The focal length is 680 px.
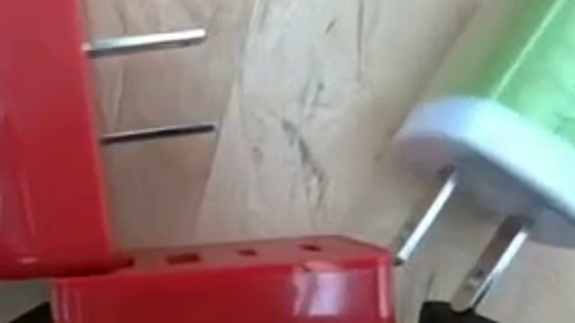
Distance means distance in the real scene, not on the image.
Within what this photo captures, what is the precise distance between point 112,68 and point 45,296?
39 mm

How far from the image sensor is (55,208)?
78mm

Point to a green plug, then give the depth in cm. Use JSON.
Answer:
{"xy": [573, 63], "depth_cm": 9.6}

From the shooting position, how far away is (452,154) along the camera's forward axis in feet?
0.331

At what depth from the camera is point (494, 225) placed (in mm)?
122

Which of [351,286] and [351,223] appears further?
[351,223]

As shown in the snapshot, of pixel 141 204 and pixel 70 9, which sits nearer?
pixel 70 9

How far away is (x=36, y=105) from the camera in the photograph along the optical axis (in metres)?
0.078

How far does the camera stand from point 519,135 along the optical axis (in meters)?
0.094

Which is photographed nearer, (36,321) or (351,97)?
(36,321)

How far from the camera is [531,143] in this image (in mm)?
95

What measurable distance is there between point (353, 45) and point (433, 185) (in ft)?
0.086

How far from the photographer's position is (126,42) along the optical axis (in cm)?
10.5

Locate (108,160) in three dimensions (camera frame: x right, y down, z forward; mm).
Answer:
(-29, 0, 108)

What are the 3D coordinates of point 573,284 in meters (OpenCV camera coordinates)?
(0.049, 0.022, 0.126)

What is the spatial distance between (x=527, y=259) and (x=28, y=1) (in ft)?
0.303

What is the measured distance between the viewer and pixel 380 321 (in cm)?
8.8
